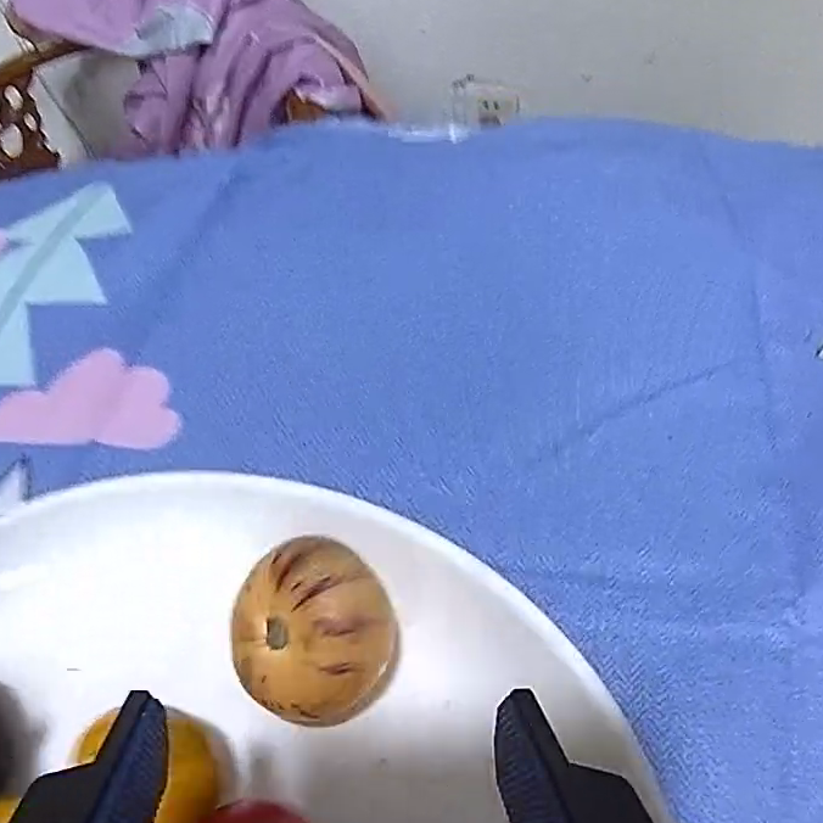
If something struck the wide white plate at (x=88, y=565) on its left as seen in the photo, would the wide white plate at (x=88, y=565) move toward the middle or the edge of the frame? Return JSON. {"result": "the middle"}
From the viewpoint of someone looking back toward the camera, is the wide white plate at (x=88, y=565) on their left or right? Return JSON. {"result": "right"}
